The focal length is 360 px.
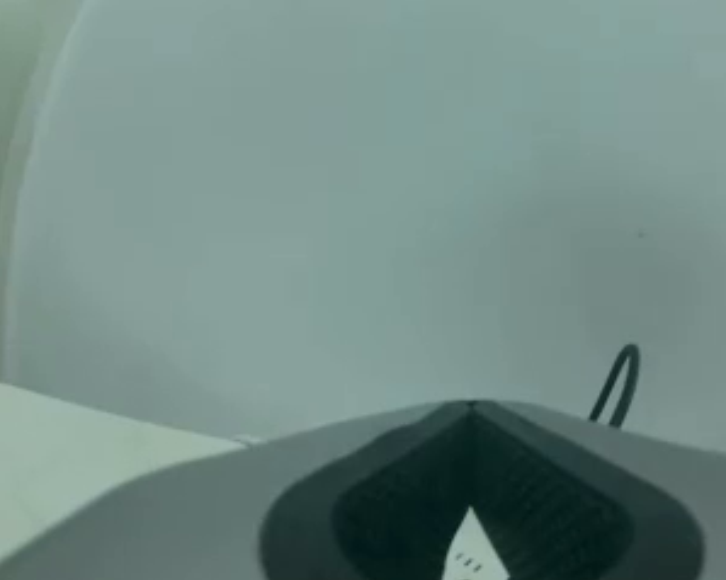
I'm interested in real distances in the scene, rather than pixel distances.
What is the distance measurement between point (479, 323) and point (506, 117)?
181 mm

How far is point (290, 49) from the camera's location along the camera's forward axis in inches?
11.65

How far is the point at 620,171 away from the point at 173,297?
44.4 cm

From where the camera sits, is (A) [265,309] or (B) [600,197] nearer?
(B) [600,197]

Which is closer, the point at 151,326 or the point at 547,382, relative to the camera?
the point at 547,382

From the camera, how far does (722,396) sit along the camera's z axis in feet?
0.845

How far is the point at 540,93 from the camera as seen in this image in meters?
0.250

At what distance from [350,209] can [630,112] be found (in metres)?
0.261

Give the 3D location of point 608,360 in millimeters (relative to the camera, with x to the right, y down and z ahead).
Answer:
(218, 73, 287)

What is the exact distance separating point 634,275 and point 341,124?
0.293 metres

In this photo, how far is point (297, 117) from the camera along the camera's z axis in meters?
0.307

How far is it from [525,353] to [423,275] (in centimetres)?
11.7

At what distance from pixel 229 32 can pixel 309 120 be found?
0.425 feet

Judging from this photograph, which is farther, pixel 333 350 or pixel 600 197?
pixel 333 350

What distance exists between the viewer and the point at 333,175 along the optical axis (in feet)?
1.019

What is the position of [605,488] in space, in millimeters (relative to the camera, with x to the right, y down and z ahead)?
(46, 43, 61)

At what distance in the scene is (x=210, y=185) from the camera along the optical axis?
0.340 m

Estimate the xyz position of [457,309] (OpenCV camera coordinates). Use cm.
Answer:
(8.1, 1.8, 31.3)

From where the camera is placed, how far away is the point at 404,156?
0.292 m

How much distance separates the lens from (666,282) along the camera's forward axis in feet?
0.839

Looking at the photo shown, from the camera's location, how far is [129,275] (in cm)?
38.9
